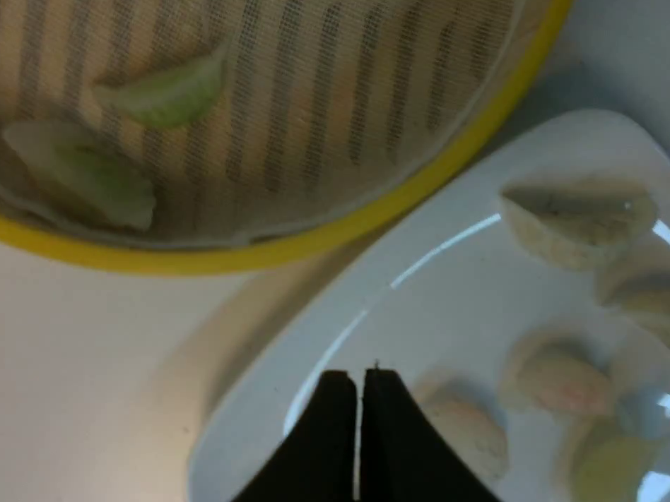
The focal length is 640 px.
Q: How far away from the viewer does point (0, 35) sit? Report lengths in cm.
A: Measured from the camera, point (0, 35) is 21.6 centimetres away.
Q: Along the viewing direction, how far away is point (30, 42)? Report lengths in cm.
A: The estimated depth of point (30, 42) from the camera is 21.8 centimetres.
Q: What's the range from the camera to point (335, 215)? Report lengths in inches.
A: From the viewpoint of this photo, point (335, 215) is 7.8 inches away.
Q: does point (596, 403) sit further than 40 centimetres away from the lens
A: nope
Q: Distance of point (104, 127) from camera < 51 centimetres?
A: yep
